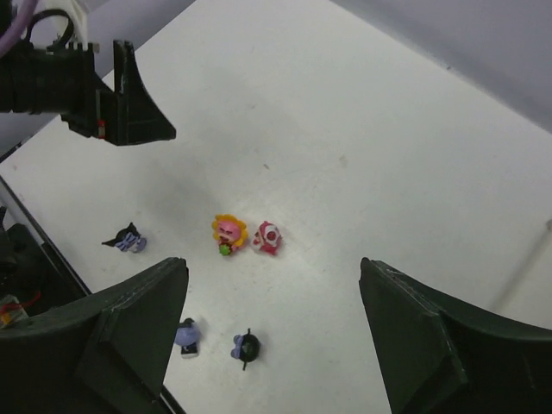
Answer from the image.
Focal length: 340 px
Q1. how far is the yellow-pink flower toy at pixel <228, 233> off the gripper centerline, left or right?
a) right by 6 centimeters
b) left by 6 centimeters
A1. b

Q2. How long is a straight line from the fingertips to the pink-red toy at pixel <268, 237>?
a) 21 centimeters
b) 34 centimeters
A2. b

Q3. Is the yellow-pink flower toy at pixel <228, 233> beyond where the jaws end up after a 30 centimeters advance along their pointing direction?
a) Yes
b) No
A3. b

